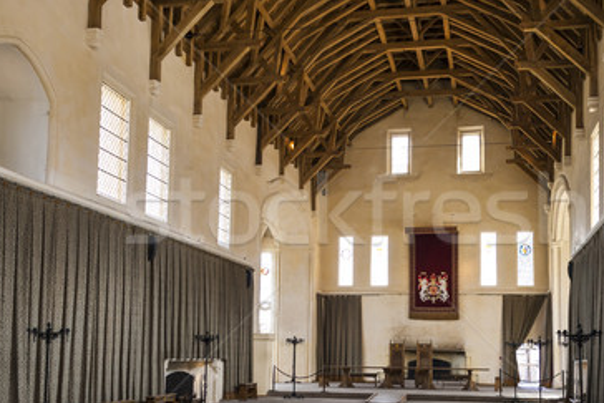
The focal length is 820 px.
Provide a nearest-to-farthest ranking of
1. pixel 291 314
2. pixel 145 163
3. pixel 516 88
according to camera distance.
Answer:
pixel 145 163 < pixel 516 88 < pixel 291 314

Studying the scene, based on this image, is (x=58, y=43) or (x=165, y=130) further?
(x=165, y=130)

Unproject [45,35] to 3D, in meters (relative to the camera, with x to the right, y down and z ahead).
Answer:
(-3.79, -2.46, 12.54)

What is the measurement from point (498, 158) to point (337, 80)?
7.32 meters

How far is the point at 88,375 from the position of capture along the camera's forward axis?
13.6 m

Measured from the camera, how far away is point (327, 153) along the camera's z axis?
89.2 feet

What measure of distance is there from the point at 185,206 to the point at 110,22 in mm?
4832

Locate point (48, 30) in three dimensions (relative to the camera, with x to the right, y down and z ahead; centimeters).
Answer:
(-377, -255, 1263)

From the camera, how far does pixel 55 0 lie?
12.9m

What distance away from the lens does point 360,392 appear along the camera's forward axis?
23.3 metres

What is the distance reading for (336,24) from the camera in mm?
22949

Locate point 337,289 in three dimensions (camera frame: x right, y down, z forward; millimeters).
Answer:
(1293, 3170, 29680)

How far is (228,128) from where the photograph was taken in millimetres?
21029

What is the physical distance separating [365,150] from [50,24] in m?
18.4

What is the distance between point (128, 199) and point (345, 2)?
8.74 metres

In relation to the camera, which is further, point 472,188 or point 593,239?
point 472,188

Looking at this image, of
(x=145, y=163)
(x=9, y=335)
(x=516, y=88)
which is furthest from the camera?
(x=516, y=88)

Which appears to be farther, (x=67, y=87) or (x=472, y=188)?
(x=472, y=188)

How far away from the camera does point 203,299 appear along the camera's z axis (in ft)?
62.7

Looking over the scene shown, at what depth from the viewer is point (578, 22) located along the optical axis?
51.7 feet

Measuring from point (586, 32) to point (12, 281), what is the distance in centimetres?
1240

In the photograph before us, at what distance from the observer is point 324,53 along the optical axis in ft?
78.2

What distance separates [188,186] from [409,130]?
43.1 feet
